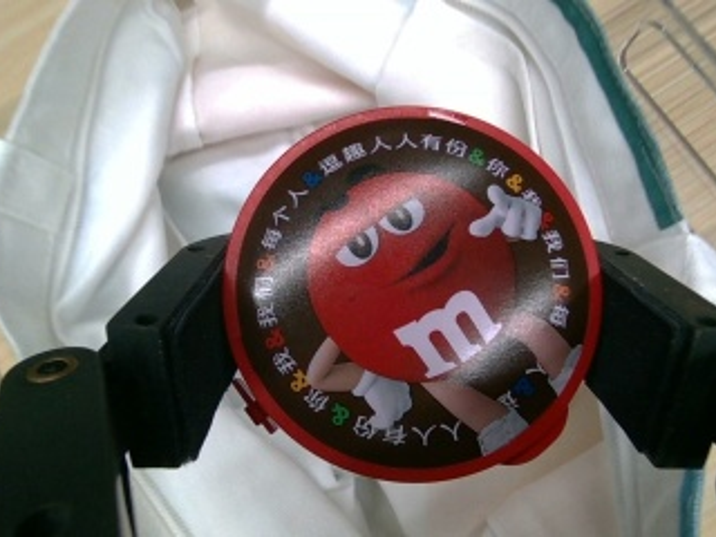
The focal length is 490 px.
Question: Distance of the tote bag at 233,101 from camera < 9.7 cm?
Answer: nope

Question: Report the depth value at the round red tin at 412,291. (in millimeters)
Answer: I'd say 81 mm.

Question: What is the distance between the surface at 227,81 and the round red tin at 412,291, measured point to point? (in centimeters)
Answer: roughly 19.9 cm

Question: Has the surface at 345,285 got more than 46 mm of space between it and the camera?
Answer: yep

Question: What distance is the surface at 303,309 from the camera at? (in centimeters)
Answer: The surface at 303,309 sits about 8.2 cm away.

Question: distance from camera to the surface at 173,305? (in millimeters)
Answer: Estimated at 73 mm.

